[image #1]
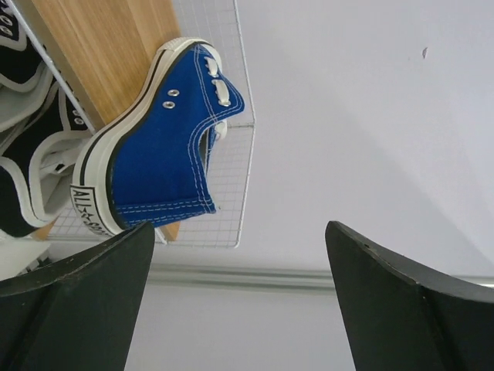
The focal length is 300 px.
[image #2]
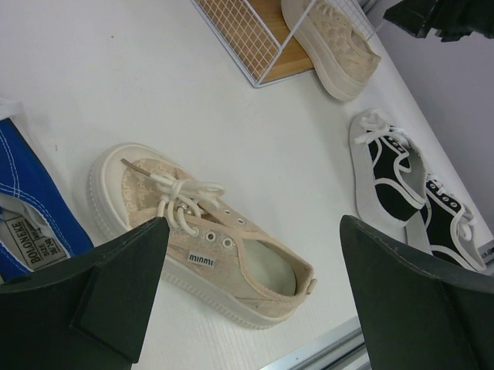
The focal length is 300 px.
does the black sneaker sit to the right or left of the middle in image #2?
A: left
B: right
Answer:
B
